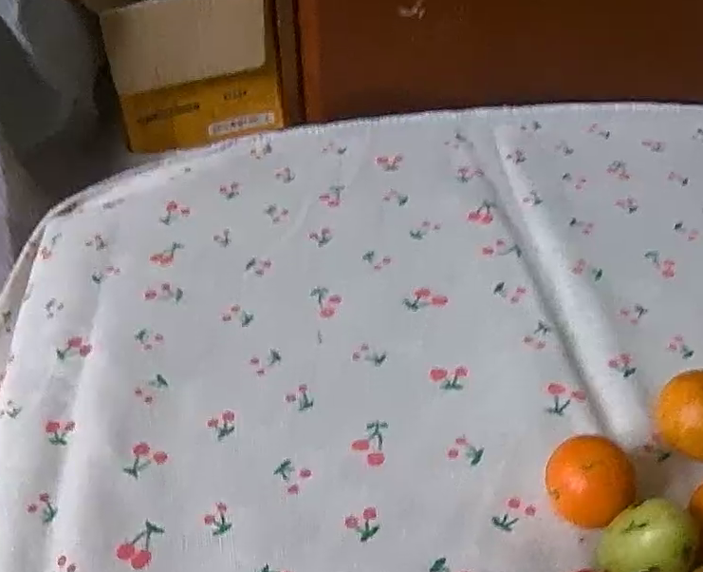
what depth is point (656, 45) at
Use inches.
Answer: 15.7
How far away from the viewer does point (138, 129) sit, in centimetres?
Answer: 56.4
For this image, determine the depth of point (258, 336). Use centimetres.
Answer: 29.3
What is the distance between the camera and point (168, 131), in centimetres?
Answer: 56.9
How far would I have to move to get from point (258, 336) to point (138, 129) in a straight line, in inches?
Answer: 13.4
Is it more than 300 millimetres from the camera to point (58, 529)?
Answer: no
